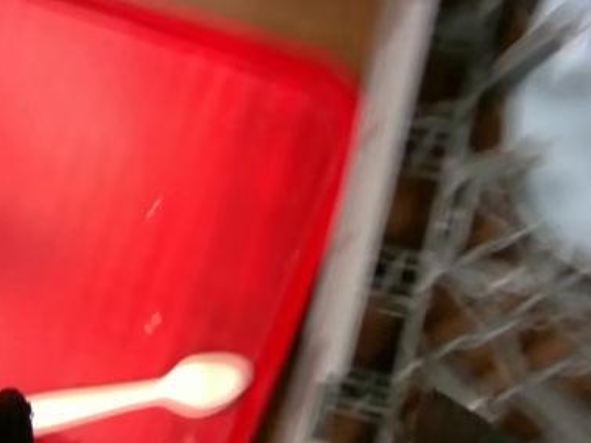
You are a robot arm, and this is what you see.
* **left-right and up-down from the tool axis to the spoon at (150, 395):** 47mm to the left, then 161mm down
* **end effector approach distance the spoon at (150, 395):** 180mm
